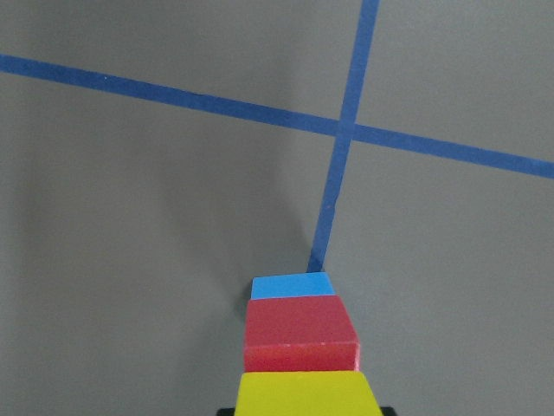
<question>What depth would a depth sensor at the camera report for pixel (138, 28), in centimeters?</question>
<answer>Relative to the camera, pixel (138, 28) sits at a depth of 23.3 centimetres.</answer>
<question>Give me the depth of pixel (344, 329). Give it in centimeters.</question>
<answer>From the look of it, pixel (344, 329) is 18.2 centimetres from the camera.</answer>
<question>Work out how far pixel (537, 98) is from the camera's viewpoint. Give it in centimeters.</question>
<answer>The estimated depth of pixel (537, 98) from the camera is 24.9 centimetres.</answer>
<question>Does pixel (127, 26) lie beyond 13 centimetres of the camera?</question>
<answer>Yep.</answer>
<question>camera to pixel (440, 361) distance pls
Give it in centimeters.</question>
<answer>Looking through the camera, pixel (440, 361) is about 28.1 centimetres away.</answer>
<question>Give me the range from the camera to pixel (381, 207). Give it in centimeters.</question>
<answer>The distance from the camera to pixel (381, 207) is 25.9 centimetres.</answer>
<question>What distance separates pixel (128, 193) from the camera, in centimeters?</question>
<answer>From the lens, pixel (128, 193) is about 25.1 centimetres away.</answer>
